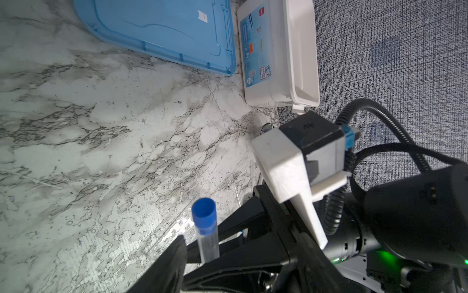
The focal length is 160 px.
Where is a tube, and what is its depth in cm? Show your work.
Position in the image: (208, 238)
Opposite edges: (196, 232), (217, 227)
Apparent size = sqrt((217 - 196)^2 + (232 - 227)^2) = 22 px
Actual size: about 1.4 cm
Distance from the camera = focal length * actual size / apparent size = 160 * 1.4 / 22 = 10.2 cm
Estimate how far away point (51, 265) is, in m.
0.212
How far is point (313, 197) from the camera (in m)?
0.096
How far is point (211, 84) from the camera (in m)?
0.424
